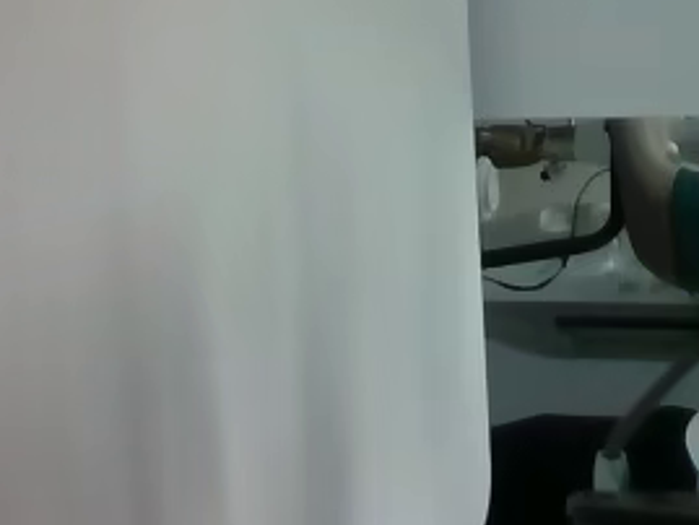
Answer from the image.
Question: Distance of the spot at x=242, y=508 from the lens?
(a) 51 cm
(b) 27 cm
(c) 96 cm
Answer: (a) 51 cm

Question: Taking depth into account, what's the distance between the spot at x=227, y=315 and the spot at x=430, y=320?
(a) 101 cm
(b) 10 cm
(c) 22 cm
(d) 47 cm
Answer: (c) 22 cm

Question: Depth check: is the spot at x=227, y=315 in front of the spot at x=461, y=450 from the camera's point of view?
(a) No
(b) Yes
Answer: (b) Yes

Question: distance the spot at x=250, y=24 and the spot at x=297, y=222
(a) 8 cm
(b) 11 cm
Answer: (a) 8 cm

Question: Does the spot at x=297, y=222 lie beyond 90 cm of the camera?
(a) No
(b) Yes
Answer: (a) No

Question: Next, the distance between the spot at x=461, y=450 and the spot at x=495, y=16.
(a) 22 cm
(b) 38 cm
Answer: (a) 22 cm

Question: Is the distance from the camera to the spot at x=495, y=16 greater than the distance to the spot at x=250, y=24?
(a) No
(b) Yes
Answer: (b) Yes

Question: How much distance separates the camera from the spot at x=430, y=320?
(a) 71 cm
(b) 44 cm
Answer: (a) 71 cm

